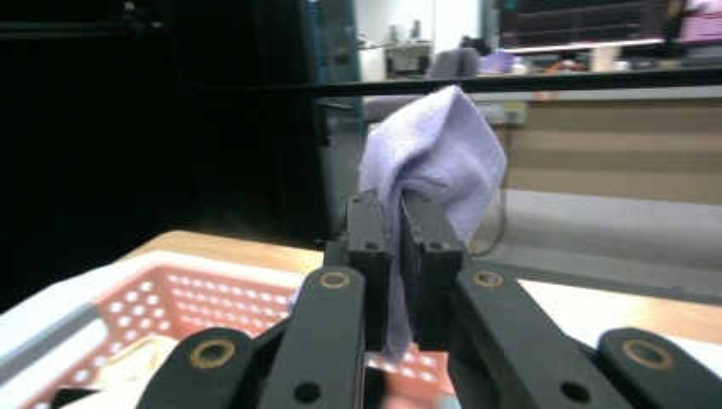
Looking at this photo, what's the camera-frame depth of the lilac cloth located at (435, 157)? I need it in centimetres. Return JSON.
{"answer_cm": 11.3}
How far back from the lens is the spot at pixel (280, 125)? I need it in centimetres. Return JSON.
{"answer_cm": 144.1}
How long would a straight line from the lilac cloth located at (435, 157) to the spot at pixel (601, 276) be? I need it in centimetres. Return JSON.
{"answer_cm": 168.9}
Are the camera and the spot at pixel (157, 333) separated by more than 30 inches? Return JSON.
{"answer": false}
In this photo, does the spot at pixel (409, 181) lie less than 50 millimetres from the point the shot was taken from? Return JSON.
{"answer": false}
